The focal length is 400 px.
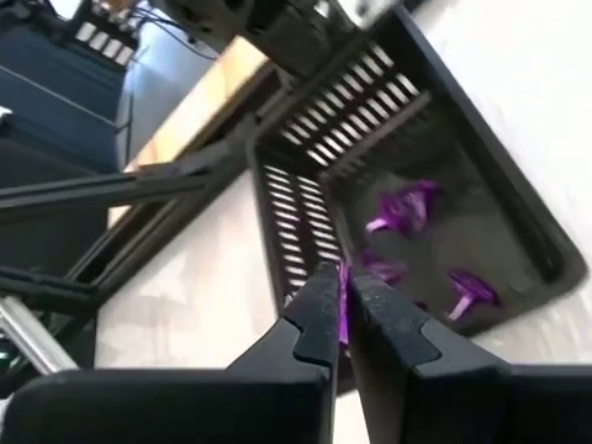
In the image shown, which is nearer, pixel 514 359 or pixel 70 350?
pixel 514 359

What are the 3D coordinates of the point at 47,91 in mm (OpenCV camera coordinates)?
(-1778, -933, 2922)

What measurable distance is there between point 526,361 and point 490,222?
6.0 centimetres

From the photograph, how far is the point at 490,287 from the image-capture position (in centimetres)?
16.8

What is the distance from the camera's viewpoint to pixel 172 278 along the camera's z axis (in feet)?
1.218

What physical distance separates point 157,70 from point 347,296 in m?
3.518

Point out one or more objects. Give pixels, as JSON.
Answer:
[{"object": "tiny purple trinket", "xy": [343, 312]}, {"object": "black mesh basket", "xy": [498, 185]}]

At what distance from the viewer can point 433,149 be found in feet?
0.695

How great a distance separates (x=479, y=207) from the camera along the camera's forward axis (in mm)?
184

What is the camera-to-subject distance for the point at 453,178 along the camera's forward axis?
198 mm

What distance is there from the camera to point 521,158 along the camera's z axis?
0.181m

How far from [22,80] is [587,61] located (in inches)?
135.22

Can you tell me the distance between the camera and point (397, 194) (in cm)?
21.6

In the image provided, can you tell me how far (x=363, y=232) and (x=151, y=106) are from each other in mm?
3128

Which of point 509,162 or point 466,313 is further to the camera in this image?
point 466,313

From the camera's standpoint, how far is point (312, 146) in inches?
9.68

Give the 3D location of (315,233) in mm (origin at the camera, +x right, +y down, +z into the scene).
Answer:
(11, 6, 223)

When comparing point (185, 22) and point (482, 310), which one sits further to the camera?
point (185, 22)
